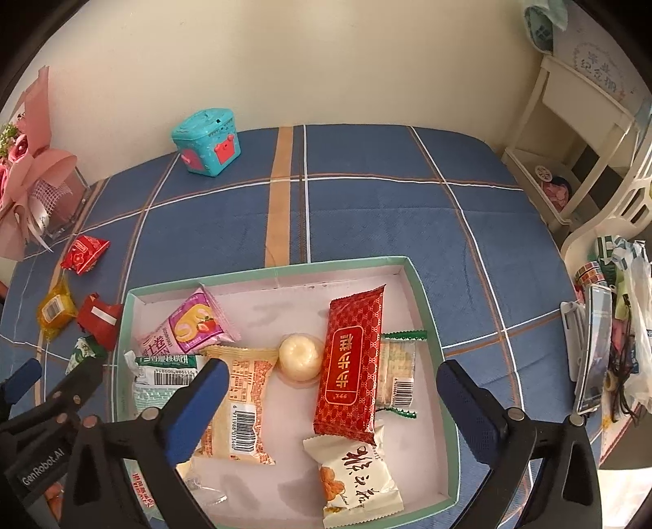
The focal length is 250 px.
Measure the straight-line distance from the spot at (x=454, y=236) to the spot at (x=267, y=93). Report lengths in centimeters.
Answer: 36.5cm
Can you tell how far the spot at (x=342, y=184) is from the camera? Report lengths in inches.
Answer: 11.8in
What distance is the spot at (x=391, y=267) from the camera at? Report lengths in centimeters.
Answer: 23.5cm
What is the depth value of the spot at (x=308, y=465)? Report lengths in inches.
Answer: 6.6in
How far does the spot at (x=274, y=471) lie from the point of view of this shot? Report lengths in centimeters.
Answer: 16.3cm
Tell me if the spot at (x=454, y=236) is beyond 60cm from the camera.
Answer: no
